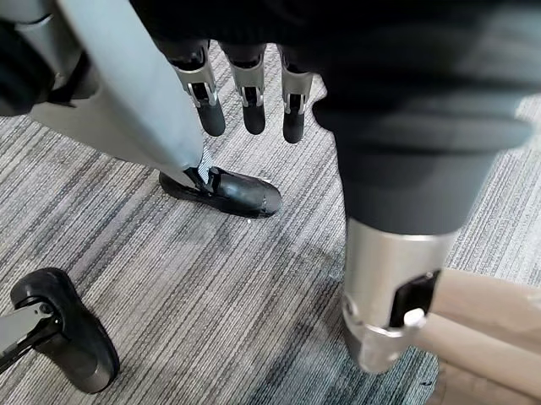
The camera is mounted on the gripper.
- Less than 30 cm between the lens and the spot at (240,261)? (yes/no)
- no
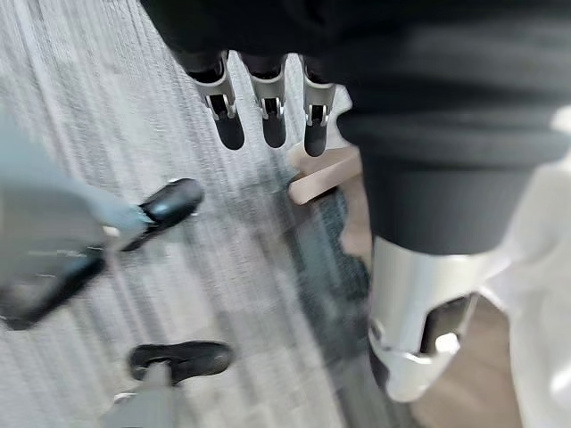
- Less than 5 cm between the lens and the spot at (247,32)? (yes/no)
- no
